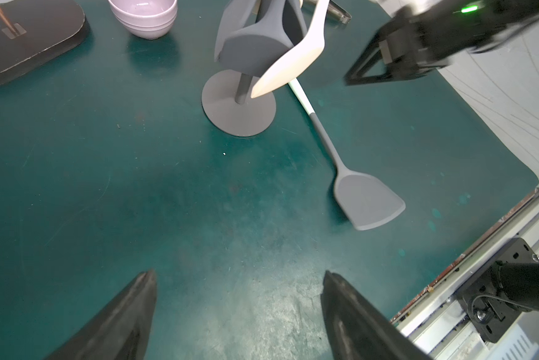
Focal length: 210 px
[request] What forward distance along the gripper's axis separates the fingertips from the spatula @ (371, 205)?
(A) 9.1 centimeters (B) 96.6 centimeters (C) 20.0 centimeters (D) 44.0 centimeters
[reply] (C) 20.0 centimeters
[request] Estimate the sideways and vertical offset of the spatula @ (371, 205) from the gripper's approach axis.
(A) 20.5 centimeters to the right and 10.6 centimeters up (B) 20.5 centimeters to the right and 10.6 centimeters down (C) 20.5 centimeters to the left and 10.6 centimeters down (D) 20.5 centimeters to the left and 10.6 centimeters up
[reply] (B) 20.5 centimeters to the right and 10.6 centimeters down
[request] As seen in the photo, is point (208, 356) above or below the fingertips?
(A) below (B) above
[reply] (A) below
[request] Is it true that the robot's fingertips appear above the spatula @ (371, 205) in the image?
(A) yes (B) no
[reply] (B) no
